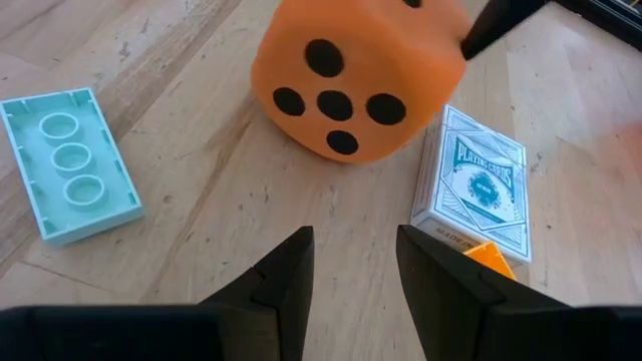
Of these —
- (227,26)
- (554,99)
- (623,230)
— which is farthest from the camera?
(554,99)

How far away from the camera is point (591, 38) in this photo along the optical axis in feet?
1.450

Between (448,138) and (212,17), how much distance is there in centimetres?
17.1

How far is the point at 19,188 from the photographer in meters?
0.126

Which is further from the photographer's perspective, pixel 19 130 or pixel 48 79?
pixel 48 79

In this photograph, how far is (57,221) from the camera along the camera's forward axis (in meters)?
0.116

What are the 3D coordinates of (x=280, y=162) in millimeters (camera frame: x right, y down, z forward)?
(-22, -10, 173)

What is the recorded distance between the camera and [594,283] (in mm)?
209

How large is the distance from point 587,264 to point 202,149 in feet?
0.834

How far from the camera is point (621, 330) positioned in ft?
0.113

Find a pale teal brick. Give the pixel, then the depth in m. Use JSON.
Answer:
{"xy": [66, 163], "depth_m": 0.127}

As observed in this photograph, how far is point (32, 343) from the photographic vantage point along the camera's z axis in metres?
0.036

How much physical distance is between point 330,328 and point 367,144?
0.085m

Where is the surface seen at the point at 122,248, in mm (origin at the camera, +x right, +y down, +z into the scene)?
(-79, 26, 128)

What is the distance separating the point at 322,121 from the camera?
0.156 m

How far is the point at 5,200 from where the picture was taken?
0.122 meters

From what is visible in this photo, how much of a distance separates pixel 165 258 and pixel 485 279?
0.118 metres

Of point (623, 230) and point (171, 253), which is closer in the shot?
point (171, 253)
